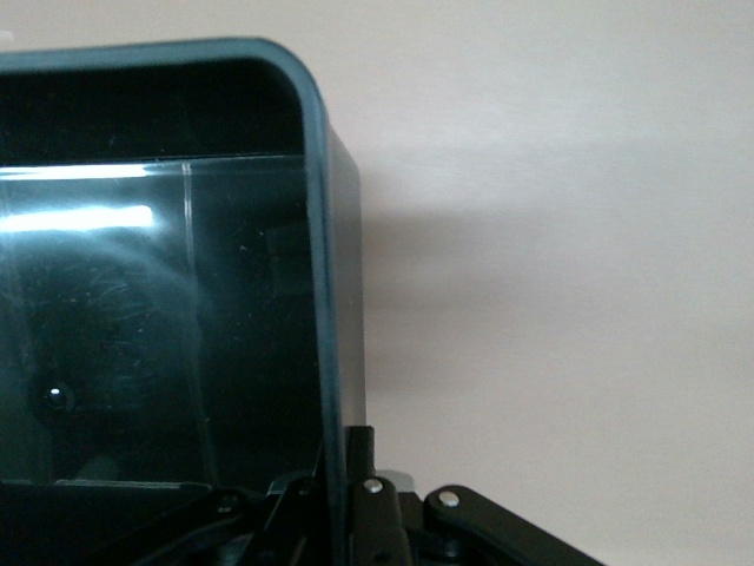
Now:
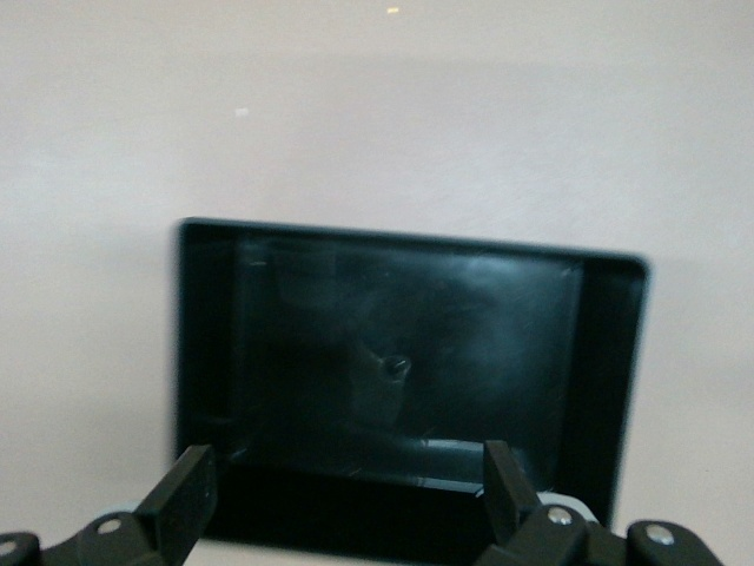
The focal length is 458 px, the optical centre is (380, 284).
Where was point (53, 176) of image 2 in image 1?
out of view
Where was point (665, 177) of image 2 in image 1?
[611, 46]
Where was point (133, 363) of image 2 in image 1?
out of view
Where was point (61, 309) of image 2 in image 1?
out of view
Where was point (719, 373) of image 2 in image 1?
[719, 329]
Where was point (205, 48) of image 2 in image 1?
out of view
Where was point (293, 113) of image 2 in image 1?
[66, 28]
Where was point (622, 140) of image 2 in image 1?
out of view
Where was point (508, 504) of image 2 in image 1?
on the gripper
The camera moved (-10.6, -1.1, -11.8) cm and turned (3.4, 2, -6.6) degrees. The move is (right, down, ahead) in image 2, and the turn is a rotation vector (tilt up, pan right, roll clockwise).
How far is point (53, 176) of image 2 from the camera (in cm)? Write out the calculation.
Match in image 1: out of view, so can't triangulate
Estimated depth ≈ 41.8 cm
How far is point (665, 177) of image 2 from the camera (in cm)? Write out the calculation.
Match in image 1: (611, 46)
Lens distortion: small
Without the rotation = (611, 46) rotated by (-3.4, -2, 6.6) degrees = (609, 109)
Parallax in y = 109 - 177 = -68 px
Pixels from centre = 109 - 284 = -175 px
Depth = (focal length · move down - pixels from centre · move ahead) / parallax = (458 · (-1.1) - (-175) · (-11.8)) / (-68) = (-503.8 - 2065) / (-68) = -2568.8 / (-68) = 37.8 cm
